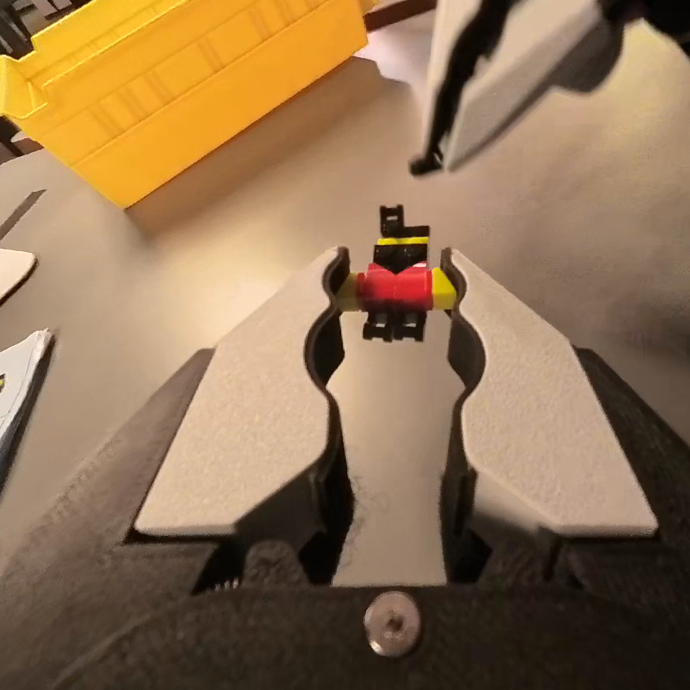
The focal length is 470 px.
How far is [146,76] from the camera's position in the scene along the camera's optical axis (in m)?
0.352

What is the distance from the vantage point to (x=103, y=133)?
14.35 inches

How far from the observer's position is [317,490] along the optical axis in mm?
72

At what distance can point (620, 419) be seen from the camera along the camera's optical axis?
0.076m

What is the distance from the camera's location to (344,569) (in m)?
0.165

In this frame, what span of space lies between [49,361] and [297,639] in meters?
0.316

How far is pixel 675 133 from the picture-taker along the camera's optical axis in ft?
0.688

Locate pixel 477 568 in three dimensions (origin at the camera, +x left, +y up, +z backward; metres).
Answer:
(-0.042, -0.067, -0.147)

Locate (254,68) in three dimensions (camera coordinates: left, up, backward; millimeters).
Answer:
(72, 230, -381)

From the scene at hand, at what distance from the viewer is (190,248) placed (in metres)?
0.332

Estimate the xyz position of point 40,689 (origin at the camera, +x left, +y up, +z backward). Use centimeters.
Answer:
(3.0, -3.5, -5.6)

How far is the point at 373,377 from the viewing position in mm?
204

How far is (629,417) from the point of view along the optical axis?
7.6 centimetres
